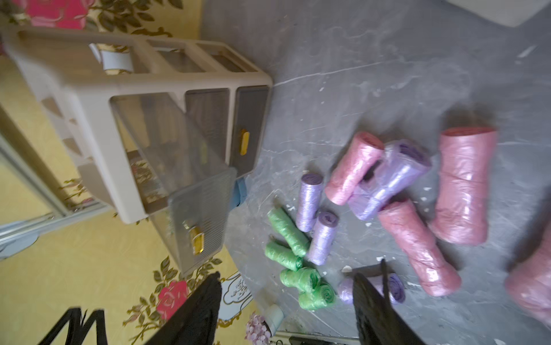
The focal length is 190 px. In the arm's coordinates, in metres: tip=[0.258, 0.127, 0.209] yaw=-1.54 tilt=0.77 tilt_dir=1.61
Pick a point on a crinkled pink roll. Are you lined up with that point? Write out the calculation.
Crinkled pink roll: at (467, 145)
Going straight down, the gripper lands at: (397, 168)
Offset right in the picture ~ 0.045 m
Offset up in the picture ~ 0.035 m
Picture right, in the arm's axes = (cos(yaw), sin(yaw)) = (cos(-1.54), sin(-1.54)) = (0.031, -1.000)
Picture up, in the arm's axes = (-sin(yaw), cos(yaw)) = (1.000, 0.031)
Move = offset right * picture right + offset up * picture up = 0.045 * (0.031, -1.000) + 0.035 * (1.000, 0.031) = (0.036, -0.044) m
Goal = tip + move = (0.258, 0.127) + (0.036, -0.044) = (0.294, 0.083) m
Length of the move = sqrt(0.036**2 + (-0.044)**2) = 0.057 m
Lined up (within 0.02 m)? 0.057 >= 0.02, so no
